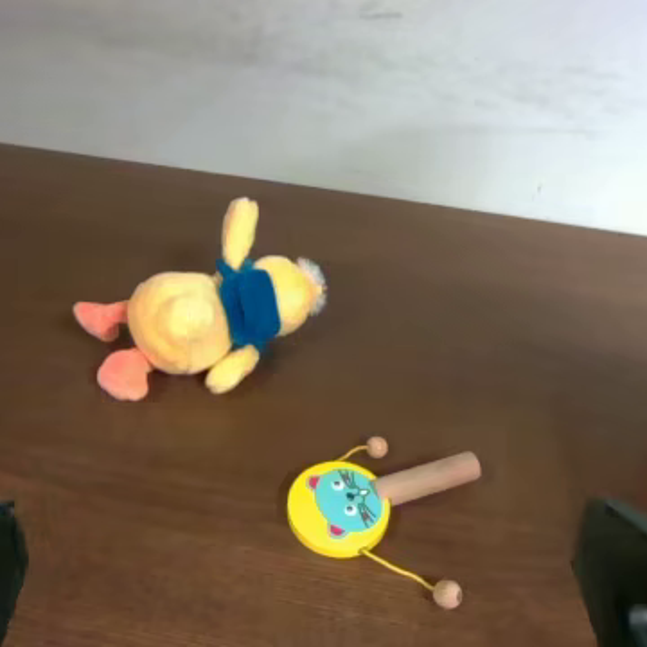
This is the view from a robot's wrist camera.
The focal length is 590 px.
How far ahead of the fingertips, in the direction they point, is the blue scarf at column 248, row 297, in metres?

0.248 m

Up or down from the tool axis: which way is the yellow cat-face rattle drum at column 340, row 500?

down

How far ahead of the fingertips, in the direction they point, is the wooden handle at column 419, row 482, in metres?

0.160 m

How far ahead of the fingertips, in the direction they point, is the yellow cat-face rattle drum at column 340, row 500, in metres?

0.146 m

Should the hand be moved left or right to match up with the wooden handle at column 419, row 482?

right

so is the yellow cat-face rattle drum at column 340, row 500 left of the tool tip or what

no

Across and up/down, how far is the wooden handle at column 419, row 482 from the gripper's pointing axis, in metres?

right by 0.059 m; down by 0.130 m

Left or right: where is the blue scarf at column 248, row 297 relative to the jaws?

left

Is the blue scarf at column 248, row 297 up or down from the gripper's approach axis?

down

